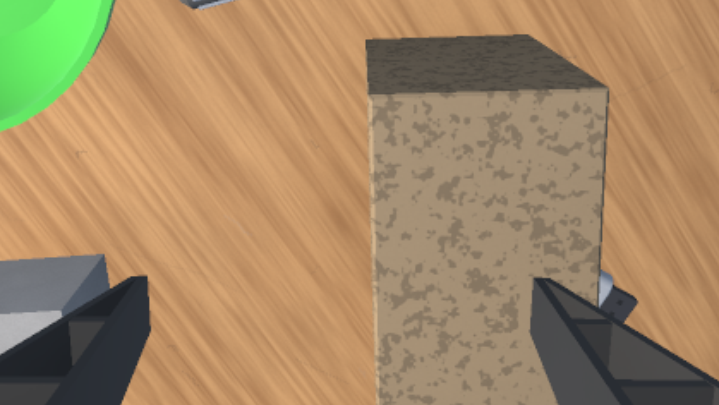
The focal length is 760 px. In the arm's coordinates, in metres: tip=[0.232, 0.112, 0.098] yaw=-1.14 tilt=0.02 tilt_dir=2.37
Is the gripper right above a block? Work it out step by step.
Block: pixel (12, 308)
Going straight down, the gripper lands at: (346, 165)
Gap right in the picture ≈ -0.105 m
Gap up in the picture ≈ -0.037 m
Picture right, in the arm's axes = (cos(yaw), sin(yaw)) = (cos(-1.14), sin(-1.14)) = (0.418, -0.909)
Picture up, in the arm's axes = (-sin(yaw), cos(yaw)) = (0.909, 0.418)
Move = gap right × picture right + gap up × picture up = -0.105 × (0.418, -0.909) + (-0.037) × (0.909, 0.418) = (-0.078, 0.080) m
New position = tip + move = (0.232, 0.112) + (-0.078, 0.080) = (0.154, 0.192) m
Length of the move = √((-0.078)² + 0.080²) = 0.112 m
Lined up (within 0.02 m)? 0.112 ≥ 0.02, so no
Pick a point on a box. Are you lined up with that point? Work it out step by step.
Box: pixel (476, 234)
Going straight down, the gripper lands at: (346, 165)
Gap right in the picture ≈ 0.031 m
Gap up in the picture ≈ 0.011 m, after correcting for the viewing angle (in raw pixels, the point is below the landing spot)
Picture right, in the arm's axes = (cos(yaw), sin(yaw)) = (cos(-1.14), sin(-1.14)) = (0.418, -0.909)
Picture up, in the arm's axes = (-sin(yaw), cos(yaw)) = (0.909, 0.418)
Move = gap right × picture right + gap up × picture up = 0.031 × (0.418, -0.909) + 0.011 × (0.909, 0.418) = (0.023, -0.024) m
New position = tip + move = (0.232, 0.112) + (0.023, -0.024) = (0.255, 0.088) m
Length of the move = √(0.023² + (-0.024)²) = 0.033 m
Lined up (within 0.02 m)? 0.033 ≥ 0.02, so no
